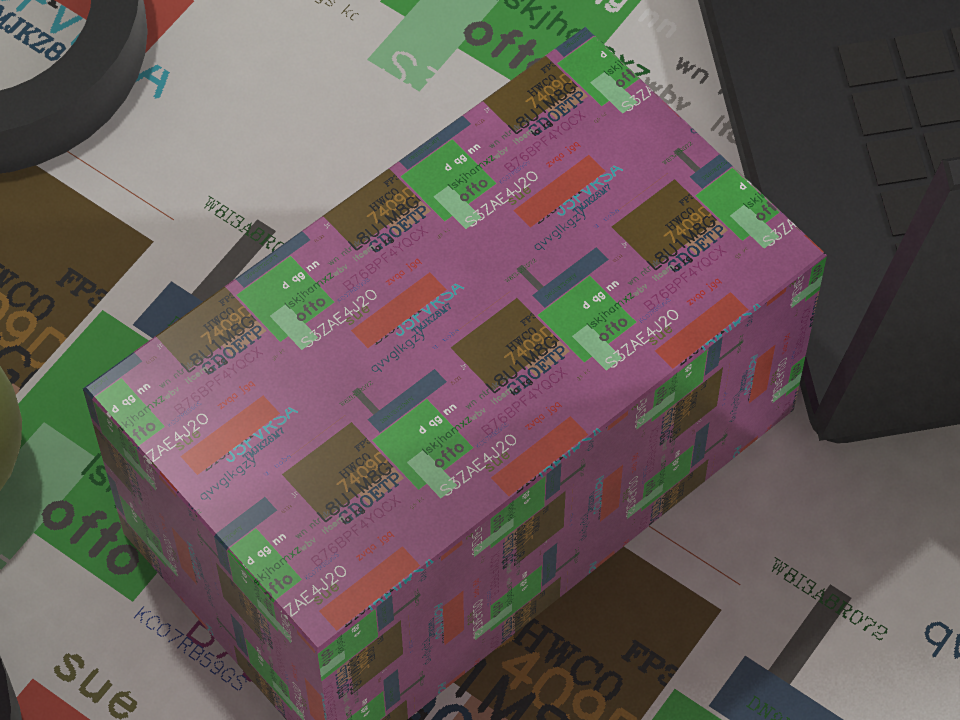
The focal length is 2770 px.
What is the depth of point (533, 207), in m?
0.777
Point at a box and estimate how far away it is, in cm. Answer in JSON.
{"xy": [459, 389], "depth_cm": 75.0}
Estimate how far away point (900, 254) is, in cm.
70.1
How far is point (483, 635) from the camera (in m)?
0.801
